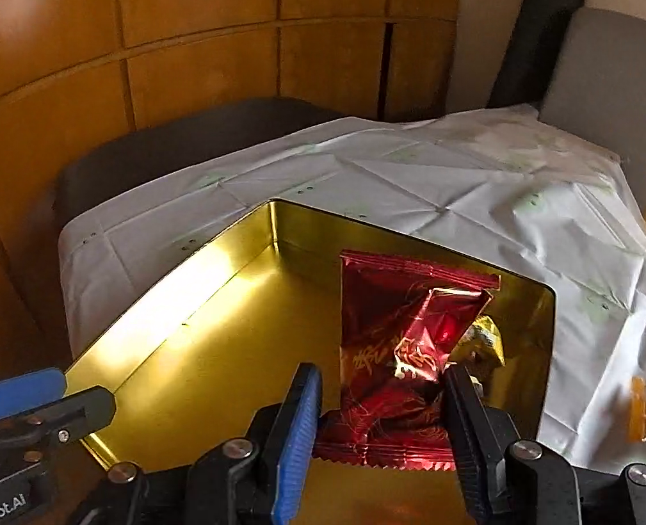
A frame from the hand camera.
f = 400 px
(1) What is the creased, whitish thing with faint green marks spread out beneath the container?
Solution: A wrinkled table covering
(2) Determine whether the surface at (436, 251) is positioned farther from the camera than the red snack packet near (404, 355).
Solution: Yep
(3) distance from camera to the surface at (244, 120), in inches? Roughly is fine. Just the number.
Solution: 29
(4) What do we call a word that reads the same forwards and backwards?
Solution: It's called a palindrome, and "level" is one example.
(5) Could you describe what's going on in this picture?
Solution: A robot gripper with black and blue fingers is at a shiny packet in an open metal container. The container rests on a creased, pale covering with faint green marks. Behind it are brown wooden-looking panels and a grey cushioned surface.
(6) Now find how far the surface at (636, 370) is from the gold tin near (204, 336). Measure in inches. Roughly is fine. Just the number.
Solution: 15
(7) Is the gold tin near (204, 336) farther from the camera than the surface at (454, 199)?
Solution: Nope
